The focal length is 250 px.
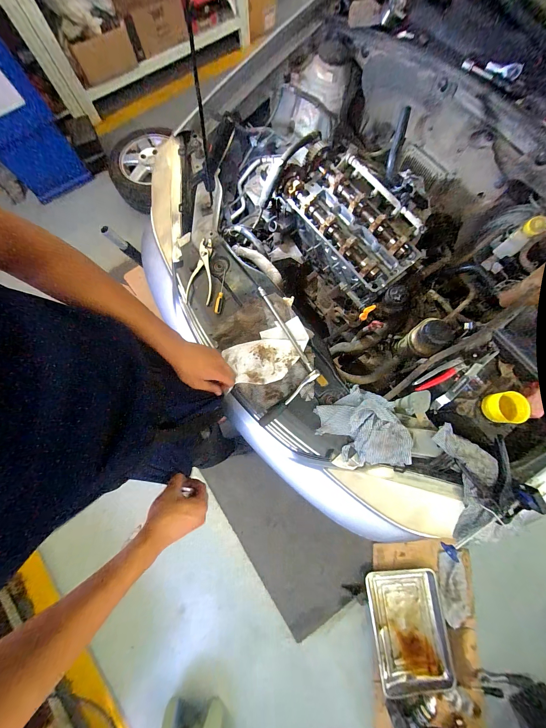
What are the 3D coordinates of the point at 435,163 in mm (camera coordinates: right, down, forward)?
(537, -663, 836)

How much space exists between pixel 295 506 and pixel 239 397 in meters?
1.041

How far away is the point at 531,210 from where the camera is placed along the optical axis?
0.724 meters

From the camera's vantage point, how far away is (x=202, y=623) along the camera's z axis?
51.60 inches

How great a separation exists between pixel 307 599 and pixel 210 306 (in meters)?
1.481

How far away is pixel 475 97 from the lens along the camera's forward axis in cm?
65.2

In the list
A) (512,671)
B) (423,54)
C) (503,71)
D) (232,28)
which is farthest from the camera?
(232,28)

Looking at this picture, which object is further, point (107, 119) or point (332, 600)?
point (107, 119)

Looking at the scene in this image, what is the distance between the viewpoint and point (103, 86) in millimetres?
1784

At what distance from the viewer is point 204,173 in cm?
75.5

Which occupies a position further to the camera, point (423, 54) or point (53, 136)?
point (53, 136)

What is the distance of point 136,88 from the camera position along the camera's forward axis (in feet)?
6.135

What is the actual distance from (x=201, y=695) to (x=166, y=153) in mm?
2390

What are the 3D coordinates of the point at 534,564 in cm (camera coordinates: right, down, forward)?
(145.8, 111.6, 140.4)

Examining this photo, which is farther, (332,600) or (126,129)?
(126,129)

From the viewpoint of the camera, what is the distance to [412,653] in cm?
121.6

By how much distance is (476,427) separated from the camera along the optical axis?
0.611 meters

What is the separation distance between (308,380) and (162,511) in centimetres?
40.1

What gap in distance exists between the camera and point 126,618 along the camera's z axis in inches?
50.94

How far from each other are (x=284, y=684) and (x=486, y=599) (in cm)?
117.2

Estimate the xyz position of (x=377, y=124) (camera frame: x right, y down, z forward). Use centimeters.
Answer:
(36.4, -83.4, 87.7)

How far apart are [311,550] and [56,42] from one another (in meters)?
3.451

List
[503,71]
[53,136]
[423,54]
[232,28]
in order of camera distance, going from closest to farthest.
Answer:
[503,71] → [423,54] → [53,136] → [232,28]
